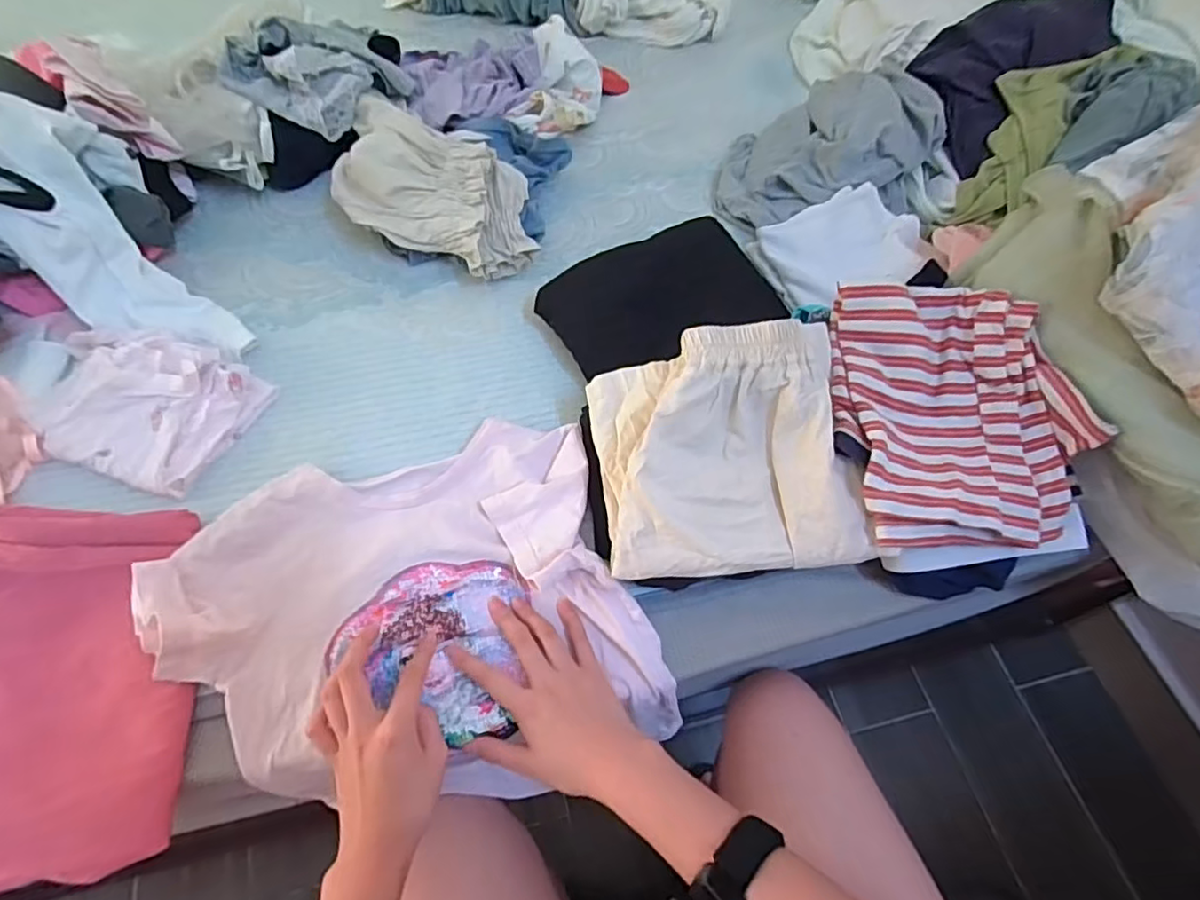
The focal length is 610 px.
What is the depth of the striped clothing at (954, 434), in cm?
48.1
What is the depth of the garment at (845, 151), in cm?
74.3
